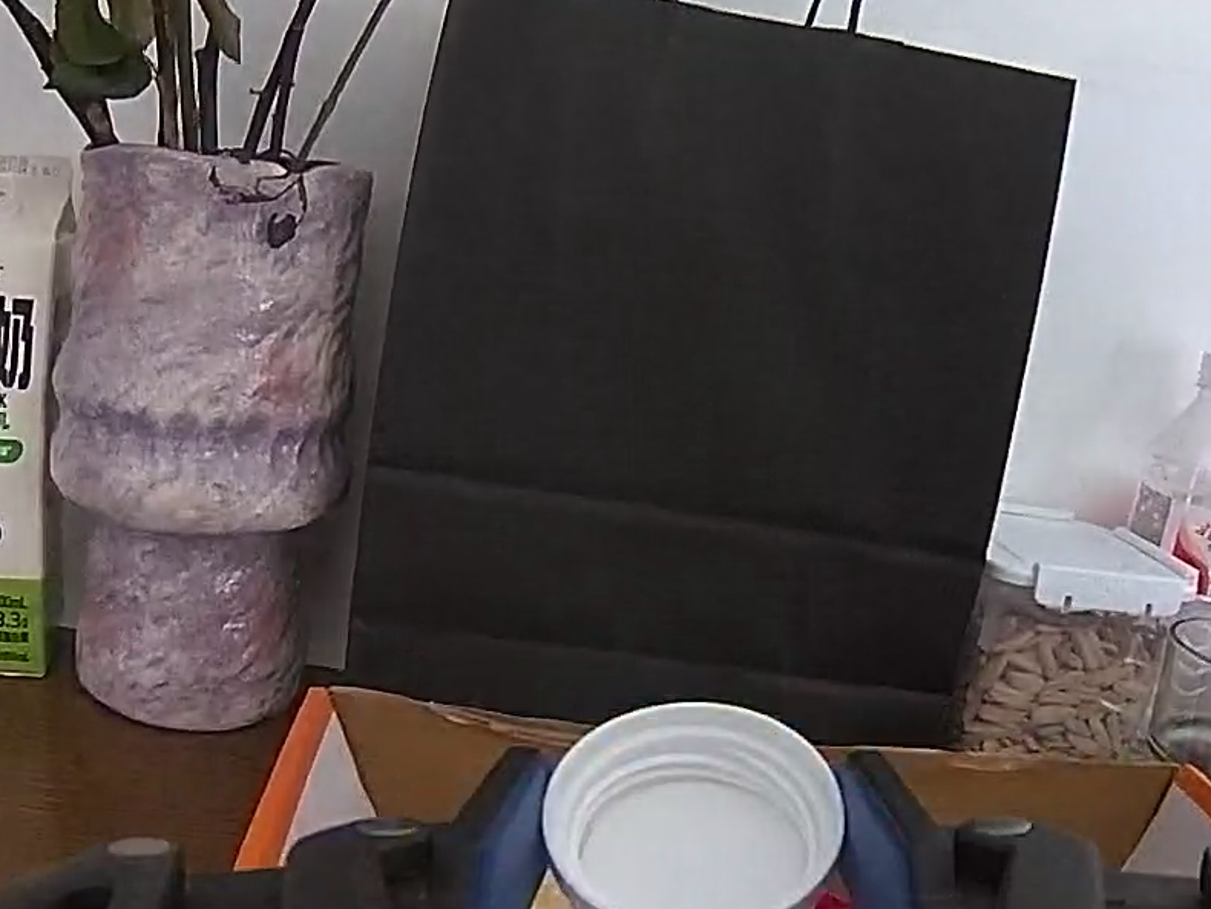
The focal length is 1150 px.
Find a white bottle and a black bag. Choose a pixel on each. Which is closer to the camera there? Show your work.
White bottle: pixel (1196, 502), depth ≈ 54.6 cm
Black bag: pixel (719, 273), depth ≈ 43.5 cm
Comparison: 43.5 < 54.6
Closer: black bag
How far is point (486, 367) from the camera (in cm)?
43.3
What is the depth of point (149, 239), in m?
0.387
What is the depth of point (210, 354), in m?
0.402
